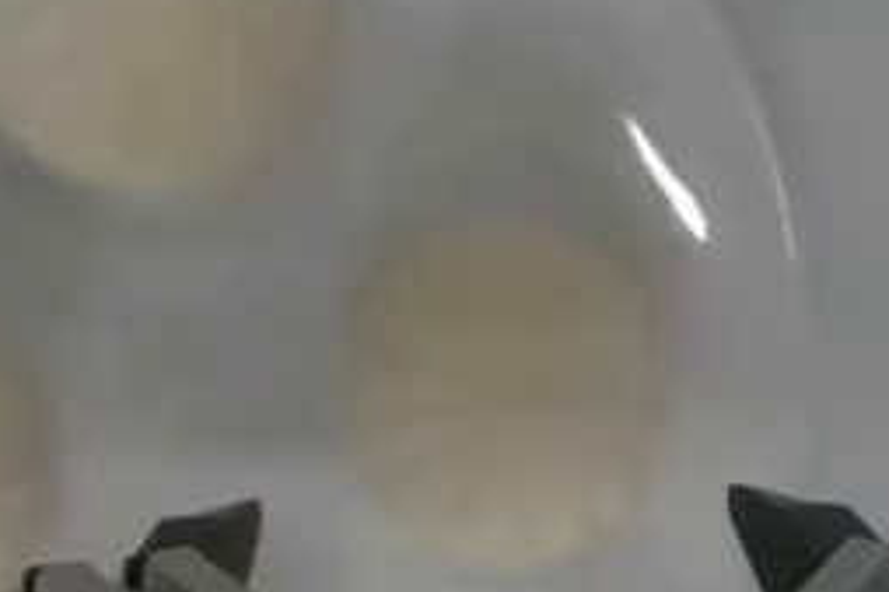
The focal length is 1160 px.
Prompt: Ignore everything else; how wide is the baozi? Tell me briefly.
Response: Best guess: 7.9 centimetres.

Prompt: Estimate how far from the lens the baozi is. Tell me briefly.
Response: 28.4 centimetres, roughly.

